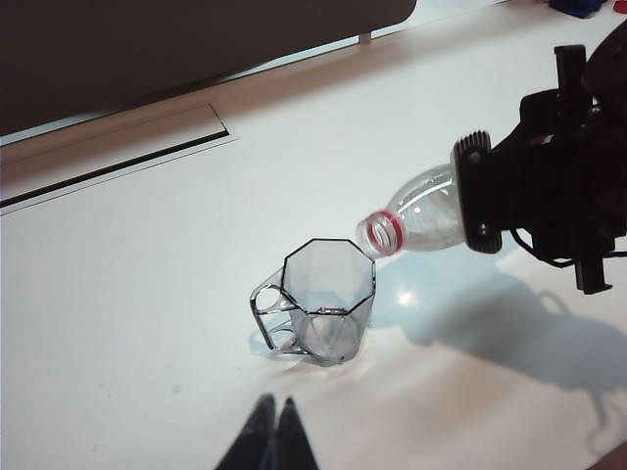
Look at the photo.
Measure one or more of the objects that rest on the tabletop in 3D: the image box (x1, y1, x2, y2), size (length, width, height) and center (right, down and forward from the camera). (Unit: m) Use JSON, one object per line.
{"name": "clear plastic mug", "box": [250, 239, 375, 364], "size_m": [0.117, 0.075, 0.103], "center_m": [-0.005, 0.068, 0.407]}

